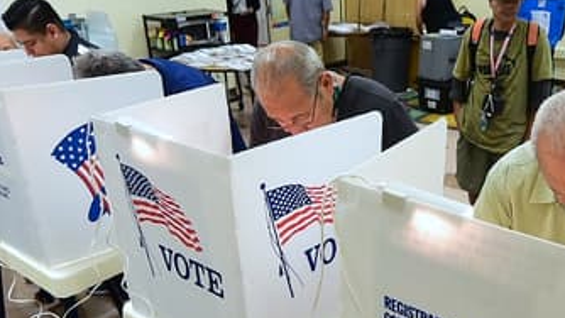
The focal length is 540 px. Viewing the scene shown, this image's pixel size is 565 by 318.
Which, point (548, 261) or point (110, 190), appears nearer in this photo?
point (548, 261)

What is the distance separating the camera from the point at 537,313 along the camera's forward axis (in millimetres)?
565

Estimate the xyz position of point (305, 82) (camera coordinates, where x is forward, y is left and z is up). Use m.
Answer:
(1.44, -0.07, 0.20)

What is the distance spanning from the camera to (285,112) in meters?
1.47

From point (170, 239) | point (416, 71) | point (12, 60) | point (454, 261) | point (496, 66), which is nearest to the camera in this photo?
point (454, 261)

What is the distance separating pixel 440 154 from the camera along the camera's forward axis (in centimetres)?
110

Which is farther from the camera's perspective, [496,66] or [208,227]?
[496,66]

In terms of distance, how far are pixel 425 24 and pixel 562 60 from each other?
184 cm

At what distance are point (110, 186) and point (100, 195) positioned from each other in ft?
1.05

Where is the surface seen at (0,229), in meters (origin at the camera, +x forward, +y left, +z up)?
(1.61, 0.74, -0.20)

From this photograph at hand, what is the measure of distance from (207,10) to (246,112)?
3.87 ft

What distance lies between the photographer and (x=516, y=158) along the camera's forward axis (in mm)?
1265

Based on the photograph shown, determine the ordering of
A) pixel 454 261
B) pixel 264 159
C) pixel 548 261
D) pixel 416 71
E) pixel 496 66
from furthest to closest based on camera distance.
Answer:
pixel 416 71
pixel 496 66
pixel 264 159
pixel 454 261
pixel 548 261

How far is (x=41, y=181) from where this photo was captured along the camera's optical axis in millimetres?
1382

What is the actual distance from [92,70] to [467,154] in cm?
190

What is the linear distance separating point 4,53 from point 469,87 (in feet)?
6.85

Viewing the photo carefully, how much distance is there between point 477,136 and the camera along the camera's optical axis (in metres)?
2.70

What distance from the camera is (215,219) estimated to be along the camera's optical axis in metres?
0.94

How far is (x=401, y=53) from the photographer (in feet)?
21.8

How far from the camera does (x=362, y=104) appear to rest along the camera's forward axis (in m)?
1.59

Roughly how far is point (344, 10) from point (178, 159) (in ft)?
24.5

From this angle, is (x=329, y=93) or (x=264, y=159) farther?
(x=329, y=93)

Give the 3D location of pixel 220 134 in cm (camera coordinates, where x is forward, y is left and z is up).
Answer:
(141, 14, 6)
